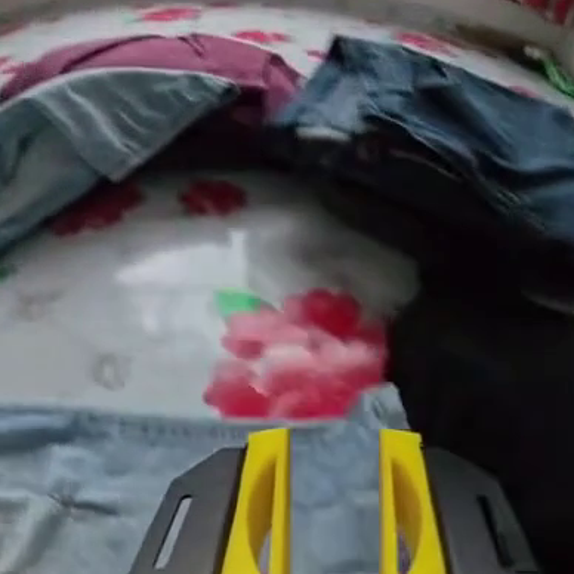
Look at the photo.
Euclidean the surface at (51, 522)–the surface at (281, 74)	22.1 inches
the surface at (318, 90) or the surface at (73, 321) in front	The surface at (73, 321)
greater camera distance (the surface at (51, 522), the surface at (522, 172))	The surface at (522, 172)
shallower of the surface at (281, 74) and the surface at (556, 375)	The surface at (556, 375)
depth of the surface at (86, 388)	11.9 inches
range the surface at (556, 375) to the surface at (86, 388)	14.5 inches
